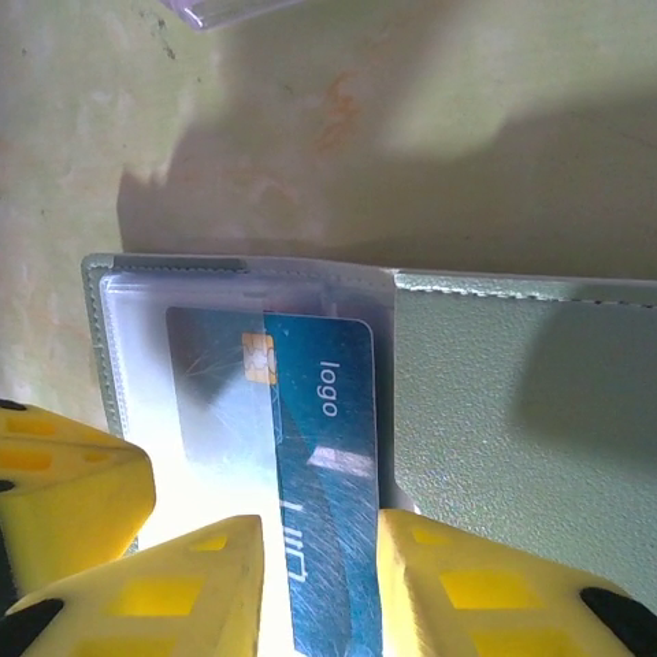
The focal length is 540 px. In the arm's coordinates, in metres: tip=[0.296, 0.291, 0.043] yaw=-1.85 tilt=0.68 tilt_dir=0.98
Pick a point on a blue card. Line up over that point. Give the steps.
Blue card: at (327, 397)
Going straight down, the gripper lands at: (379, 488)
Error right in the picture ≈ -0.011 m
Error up in the picture ≈ 0.018 m
Picture right, in the arm's axes = (cos(yaw), sin(yaw)) = (cos(-1.85), sin(-1.85)) = (-0.276, -0.961)
Picture up, in the arm's axes = (-sin(yaw), cos(yaw)) = (0.961, -0.276)
Move = error right × picture right + error up × picture up = -0.011 × (-0.276, -0.961) + 0.018 × (0.961, -0.276) = (0.020, 0.006) m
Goal = tip + move = (0.296, 0.291) + (0.020, 0.006) = (0.316, 0.297) m
Distance to move = √(0.020² + 0.006²) = 0.021 m
Lined up before the move (within 0.02 m)? 0.021 ≥ 0.02, so no
